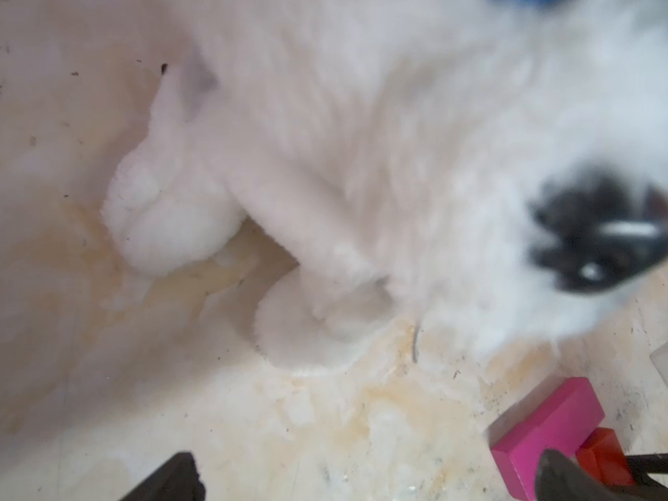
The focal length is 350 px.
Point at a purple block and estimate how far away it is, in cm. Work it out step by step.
Position in the image: (566, 418)
Opposite edges: (528, 418), (570, 455)
Size in the image = sqrt((570 - 528)**2 + (455 - 418)**2) = 56 px
True size ~ 3.3 cm
Distance = focal length * true size / size in the image = 350 * 3.3 / 56 = 20.6 cm
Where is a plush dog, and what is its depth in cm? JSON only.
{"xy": [448, 121], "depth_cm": 4.0}
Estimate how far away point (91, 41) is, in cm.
17.9
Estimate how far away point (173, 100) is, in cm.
11.6
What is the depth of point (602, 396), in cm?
26.8
